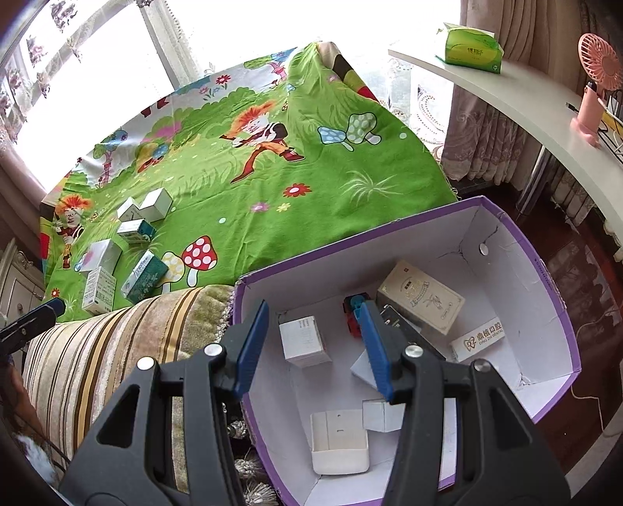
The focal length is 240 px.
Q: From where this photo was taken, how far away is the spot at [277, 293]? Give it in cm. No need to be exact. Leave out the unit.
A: 26
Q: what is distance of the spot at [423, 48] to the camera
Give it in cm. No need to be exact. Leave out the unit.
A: 42
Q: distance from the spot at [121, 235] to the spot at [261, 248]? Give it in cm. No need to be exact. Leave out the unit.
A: 27
